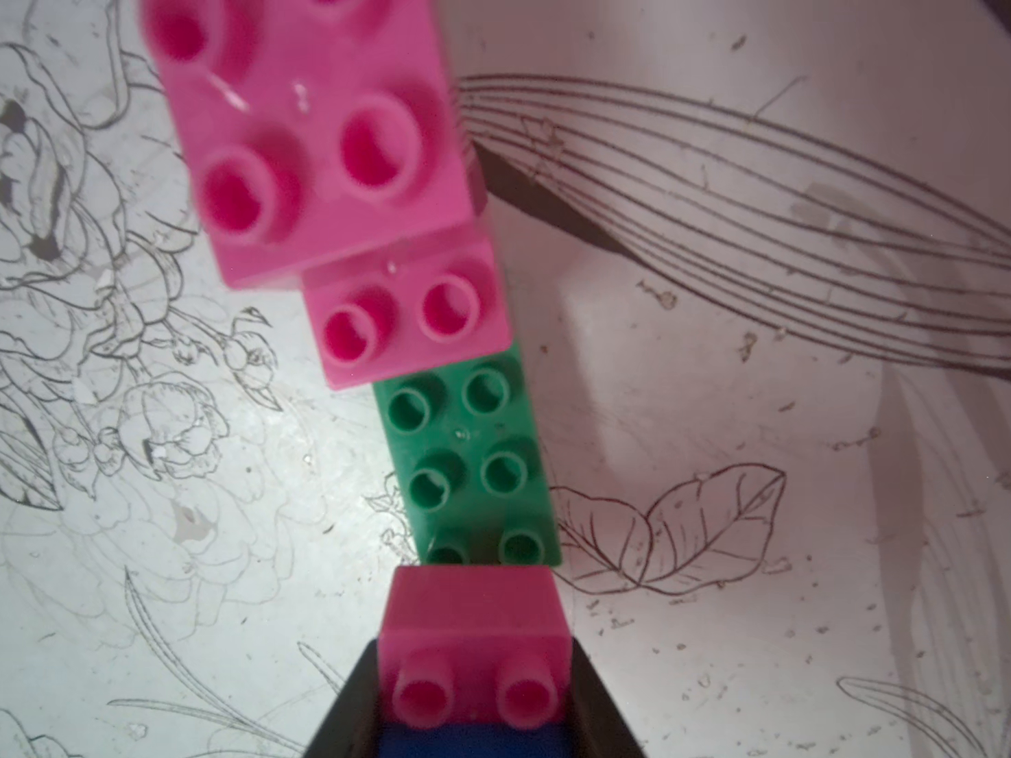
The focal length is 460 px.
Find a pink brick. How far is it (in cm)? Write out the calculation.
Location: (476, 643)
Edge pixels: (378, 646), (571, 647)
Size in pixels = √((571 - 378)² + (647 - 646)²) = 193 px
Physical size ≈ 3.0 cm
Depth = focal length · physical size / size in pixels = 460 · 3.0 / 193 = 7.2 cm
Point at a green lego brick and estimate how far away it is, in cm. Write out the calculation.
Location: (457, 412)
Edge pixels: (399, 484), (539, 454)
Size in pixels = √((539 - 399)² + (484 - 454)²) = 143 px
Physical size ≈ 2.9 cm
Depth = focal length · physical size / size in pixels = 460 · 2.9 / 143 = 9.3 cm
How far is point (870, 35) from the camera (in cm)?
9.1
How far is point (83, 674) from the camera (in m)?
0.148
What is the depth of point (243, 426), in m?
0.123
